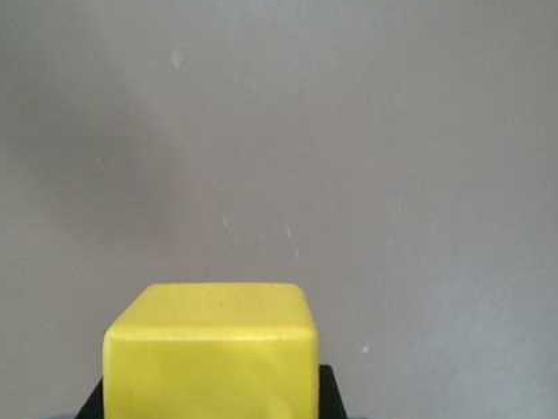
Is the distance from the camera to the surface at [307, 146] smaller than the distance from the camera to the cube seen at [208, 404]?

No.

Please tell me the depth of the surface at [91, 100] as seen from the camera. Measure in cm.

Approximately 27.8 centimeters.

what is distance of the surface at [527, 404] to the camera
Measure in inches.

Approximately 12.2 inches.

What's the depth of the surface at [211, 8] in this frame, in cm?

About 27.5 centimeters.

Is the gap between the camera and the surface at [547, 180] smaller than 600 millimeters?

Yes.

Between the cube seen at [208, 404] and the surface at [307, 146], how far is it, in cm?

Close to 18.9 centimeters.

